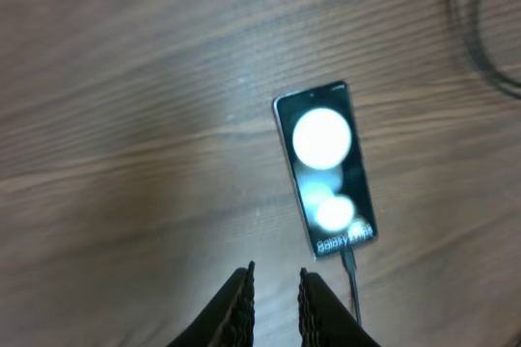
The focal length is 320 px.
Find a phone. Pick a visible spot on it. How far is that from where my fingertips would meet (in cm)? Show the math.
Where the fingertips would meet: at (276, 285), depth ≈ 9.5 cm
Phone: at (314, 114), depth ≈ 28.1 cm
Ahead = object depth - fingertip depth = 28.1 - 9.5 = 18.6 cm
Right of the fingertips ≈ 3.2 cm
Down from the fingertips ≈ -8.7 cm
Total distance = √(ahead² + right² + down²) = √(18.6² + 3.2² + (-8.7)²) = 20.8 cm
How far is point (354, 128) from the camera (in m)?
0.292
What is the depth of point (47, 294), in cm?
26.6
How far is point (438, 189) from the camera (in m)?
0.331
